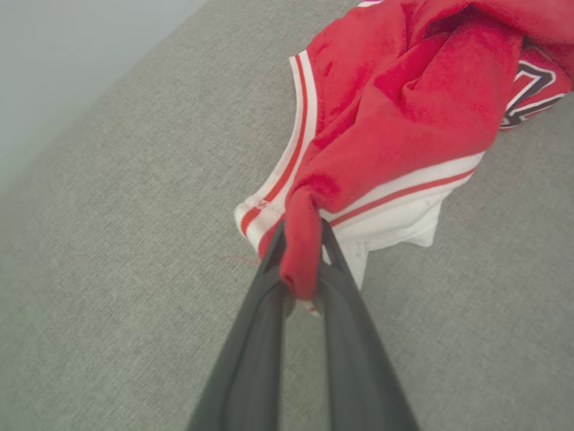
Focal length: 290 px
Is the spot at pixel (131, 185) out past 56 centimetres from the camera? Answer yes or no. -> no
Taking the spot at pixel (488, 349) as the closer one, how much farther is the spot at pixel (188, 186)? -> The extra depth of the spot at pixel (188, 186) over the spot at pixel (488, 349) is 6.6 centimetres.
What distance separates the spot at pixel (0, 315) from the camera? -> The spot at pixel (0, 315) is at a depth of 21.8 centimetres.
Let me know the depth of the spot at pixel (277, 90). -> From the lens, the spot at pixel (277, 90) is about 22.6 centimetres away.
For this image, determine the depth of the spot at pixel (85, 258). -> Seen from the camera, the spot at pixel (85, 258) lies at a depth of 21.4 centimetres.
